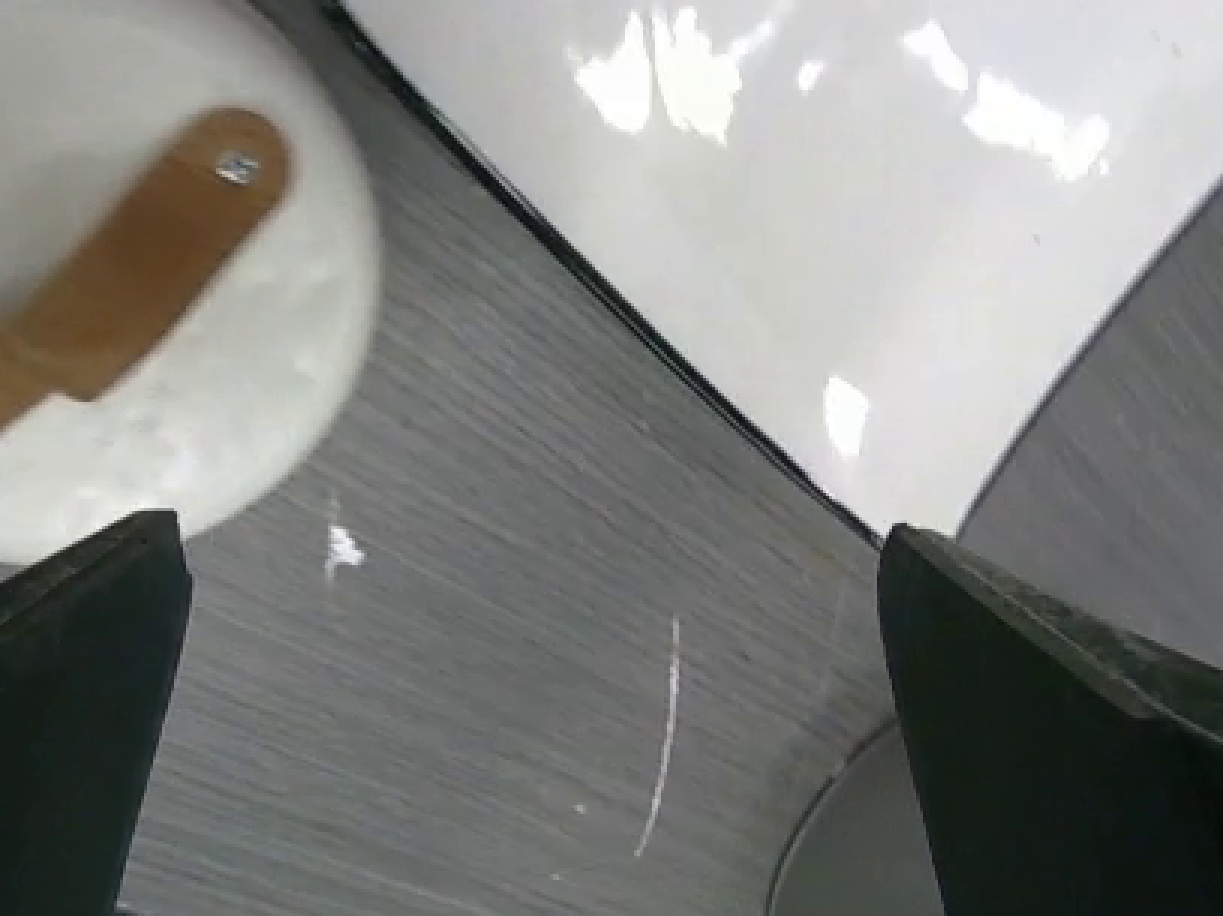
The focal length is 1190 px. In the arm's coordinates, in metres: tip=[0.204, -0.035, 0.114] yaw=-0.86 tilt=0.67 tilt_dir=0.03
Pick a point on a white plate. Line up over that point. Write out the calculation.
White plate: at (863, 10)
Spot straight below the gripper: (337, 348)
Gap right in the picture: about 0.118 m
Gap up in the picture: about 0.058 m
Picture right, in the arm's axes = (cos(yaw), sin(yaw)) = (cos(-0.86), sin(-0.86)) = (0.652, -0.758)
Picture up, in the arm's axes = (-sin(yaw), cos(yaw)) = (0.758, 0.652)
Move = gap right * picture right + gap up * picture up = 0.118 * (0.652, -0.758) + 0.058 * (0.758, 0.652) = (0.121, -0.052) m
Goal = tip + move = (0.204, -0.035) + (0.121, -0.052) = (0.325, -0.087) m
Distance to move = sqrt(0.121^2 + (-0.052)^2) = 0.132 m
Lined up before moving (within 0.02 m)? 0.132 >= 0.02, so no
